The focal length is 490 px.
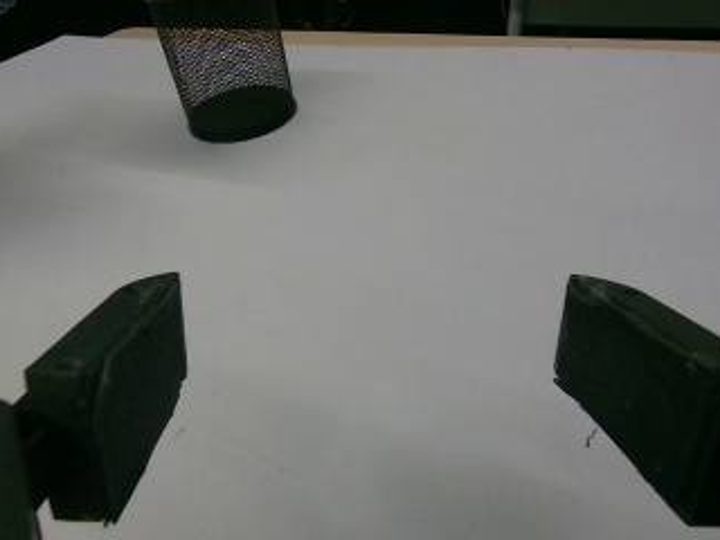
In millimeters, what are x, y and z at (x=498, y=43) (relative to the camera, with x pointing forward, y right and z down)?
(476, 132, -217)

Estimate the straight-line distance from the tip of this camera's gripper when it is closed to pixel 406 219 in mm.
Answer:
148

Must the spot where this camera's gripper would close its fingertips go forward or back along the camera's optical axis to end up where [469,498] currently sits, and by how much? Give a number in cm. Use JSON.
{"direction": "forward", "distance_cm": 4.0}

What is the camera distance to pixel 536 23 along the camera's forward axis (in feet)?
5.162

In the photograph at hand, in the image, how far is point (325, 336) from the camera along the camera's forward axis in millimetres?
204

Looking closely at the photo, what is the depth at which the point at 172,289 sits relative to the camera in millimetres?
86

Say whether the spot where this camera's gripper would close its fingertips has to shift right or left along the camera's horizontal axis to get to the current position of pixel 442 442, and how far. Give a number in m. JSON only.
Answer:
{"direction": "right", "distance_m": 0.026}

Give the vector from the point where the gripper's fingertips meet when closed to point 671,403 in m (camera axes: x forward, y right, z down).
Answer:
(-0.040, 0.043, 0.013)

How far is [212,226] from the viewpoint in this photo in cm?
26.7

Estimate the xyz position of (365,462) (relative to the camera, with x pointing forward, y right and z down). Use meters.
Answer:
(0.163, 0.002, 0.064)

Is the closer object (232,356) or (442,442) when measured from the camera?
(442,442)

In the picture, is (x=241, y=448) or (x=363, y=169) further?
(x=363, y=169)

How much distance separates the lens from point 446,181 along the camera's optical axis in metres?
0.278

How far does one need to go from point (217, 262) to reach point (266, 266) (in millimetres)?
27

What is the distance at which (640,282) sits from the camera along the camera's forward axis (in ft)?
0.691

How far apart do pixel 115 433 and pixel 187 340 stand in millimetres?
149

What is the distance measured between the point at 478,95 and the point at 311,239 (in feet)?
0.597

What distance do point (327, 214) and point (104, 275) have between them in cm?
12.1

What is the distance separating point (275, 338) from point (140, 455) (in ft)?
0.435

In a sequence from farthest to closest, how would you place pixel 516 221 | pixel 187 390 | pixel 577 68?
pixel 577 68 > pixel 516 221 > pixel 187 390

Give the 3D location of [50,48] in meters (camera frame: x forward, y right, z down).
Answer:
(0.558, -0.371, -0.266)

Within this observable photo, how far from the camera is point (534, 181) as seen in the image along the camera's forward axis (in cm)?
26.9

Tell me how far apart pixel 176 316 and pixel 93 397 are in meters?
0.027

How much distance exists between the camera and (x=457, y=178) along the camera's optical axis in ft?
0.911

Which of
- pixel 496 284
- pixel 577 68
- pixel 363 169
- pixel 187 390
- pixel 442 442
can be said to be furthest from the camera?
pixel 577 68

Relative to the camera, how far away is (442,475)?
0.518 feet
